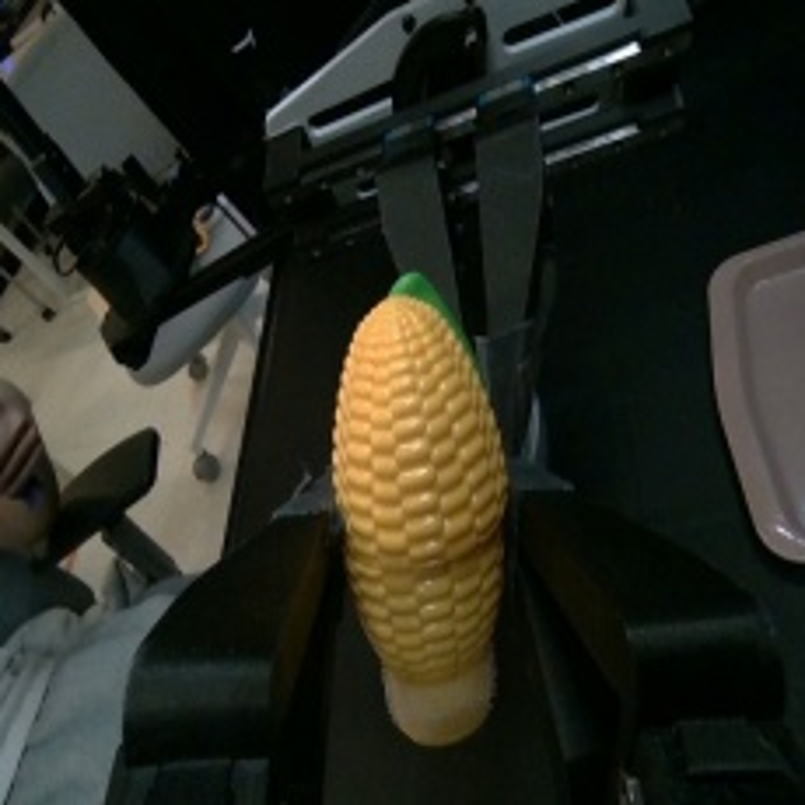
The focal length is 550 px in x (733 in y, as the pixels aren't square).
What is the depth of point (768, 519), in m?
0.273
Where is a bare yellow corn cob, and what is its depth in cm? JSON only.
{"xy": [418, 460], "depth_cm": 10.4}
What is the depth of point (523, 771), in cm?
28.9
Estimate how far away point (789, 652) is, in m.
0.250
